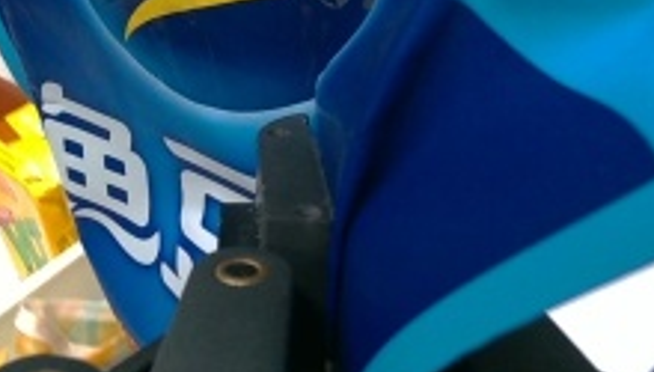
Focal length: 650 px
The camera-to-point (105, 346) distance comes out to 236mm.
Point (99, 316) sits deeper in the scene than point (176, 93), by 123mm.
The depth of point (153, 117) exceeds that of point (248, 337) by 60mm.
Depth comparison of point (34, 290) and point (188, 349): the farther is point (34, 290).
